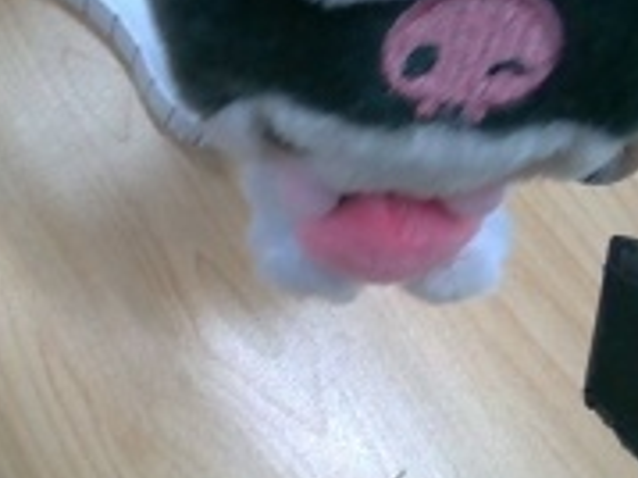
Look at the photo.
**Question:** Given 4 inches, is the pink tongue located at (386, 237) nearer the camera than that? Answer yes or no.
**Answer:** no

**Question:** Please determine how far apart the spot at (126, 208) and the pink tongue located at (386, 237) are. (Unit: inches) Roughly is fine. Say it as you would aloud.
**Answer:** four inches

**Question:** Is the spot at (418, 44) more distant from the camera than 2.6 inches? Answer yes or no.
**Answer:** yes

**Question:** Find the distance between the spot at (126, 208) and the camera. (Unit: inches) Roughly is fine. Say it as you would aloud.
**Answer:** eight inches

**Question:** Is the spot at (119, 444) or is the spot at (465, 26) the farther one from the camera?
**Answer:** the spot at (119, 444)

